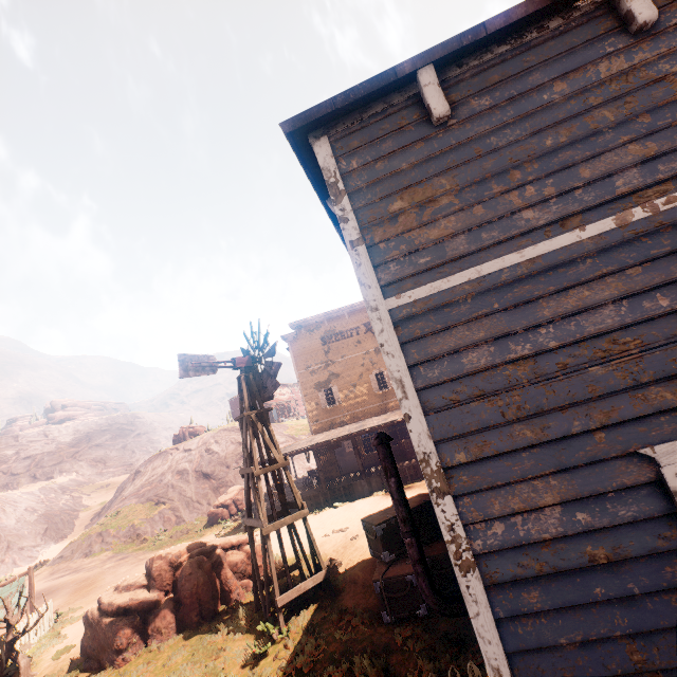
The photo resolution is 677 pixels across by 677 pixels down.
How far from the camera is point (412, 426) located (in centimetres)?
283

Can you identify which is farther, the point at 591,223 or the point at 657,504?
the point at 591,223

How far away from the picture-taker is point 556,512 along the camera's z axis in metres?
2.49

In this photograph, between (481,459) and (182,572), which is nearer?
(481,459)

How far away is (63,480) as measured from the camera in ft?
176

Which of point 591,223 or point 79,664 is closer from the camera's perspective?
point 591,223

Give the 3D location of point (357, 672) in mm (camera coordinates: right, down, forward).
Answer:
(340, 6127, 6215)

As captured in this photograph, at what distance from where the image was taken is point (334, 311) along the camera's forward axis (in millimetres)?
26438

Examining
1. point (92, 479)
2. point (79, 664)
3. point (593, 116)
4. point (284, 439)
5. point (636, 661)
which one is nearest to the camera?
point (636, 661)

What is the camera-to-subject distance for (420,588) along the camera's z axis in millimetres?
3469

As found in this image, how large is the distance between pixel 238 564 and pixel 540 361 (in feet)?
40.0

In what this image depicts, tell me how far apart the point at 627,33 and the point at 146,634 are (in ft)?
49.1

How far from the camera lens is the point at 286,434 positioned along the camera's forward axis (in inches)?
1681

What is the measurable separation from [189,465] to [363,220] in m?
39.3

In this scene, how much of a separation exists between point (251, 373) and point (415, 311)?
876 centimetres

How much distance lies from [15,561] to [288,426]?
29327 mm

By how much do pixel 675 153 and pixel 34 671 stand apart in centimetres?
1789

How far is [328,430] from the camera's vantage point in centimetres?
2470

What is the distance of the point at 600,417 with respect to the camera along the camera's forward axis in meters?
2.52

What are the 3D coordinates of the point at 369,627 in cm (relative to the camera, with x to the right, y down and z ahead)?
(67, 623, 729)

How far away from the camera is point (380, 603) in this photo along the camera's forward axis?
289 inches

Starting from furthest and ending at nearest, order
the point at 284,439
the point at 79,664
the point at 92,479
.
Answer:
the point at 92,479
the point at 284,439
the point at 79,664

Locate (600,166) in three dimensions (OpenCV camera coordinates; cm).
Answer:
(220, -144, 284)
